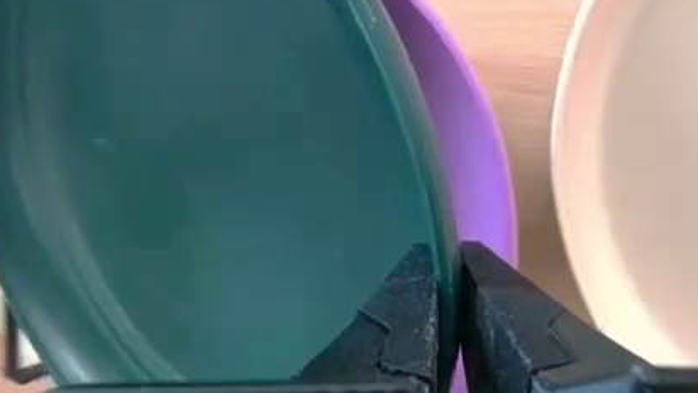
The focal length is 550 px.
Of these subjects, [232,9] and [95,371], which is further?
[95,371]

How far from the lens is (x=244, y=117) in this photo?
0.441 feet

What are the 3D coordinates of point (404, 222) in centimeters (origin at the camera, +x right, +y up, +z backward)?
(1.2, -0.5, -11.5)

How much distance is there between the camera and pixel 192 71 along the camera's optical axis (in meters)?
0.140

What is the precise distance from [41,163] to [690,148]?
19.7cm

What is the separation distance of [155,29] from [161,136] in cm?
2.9

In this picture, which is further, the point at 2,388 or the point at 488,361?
the point at 2,388

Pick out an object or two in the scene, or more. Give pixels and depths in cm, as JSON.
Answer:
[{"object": "teal plate", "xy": [173, 138], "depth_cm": 15.1}]

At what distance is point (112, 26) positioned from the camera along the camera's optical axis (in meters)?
0.151

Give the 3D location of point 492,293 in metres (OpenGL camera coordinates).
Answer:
(0.021, -0.014, -0.081)

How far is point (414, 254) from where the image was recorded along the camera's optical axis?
9.9cm

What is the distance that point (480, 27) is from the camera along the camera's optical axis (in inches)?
7.08

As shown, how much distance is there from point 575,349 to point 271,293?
9.5 centimetres

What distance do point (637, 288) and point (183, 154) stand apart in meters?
0.129

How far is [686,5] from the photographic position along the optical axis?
13.6 cm

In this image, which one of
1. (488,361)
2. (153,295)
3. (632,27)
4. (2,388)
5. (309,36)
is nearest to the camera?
(488,361)

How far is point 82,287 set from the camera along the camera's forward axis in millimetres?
183

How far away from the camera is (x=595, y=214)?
14.7 cm
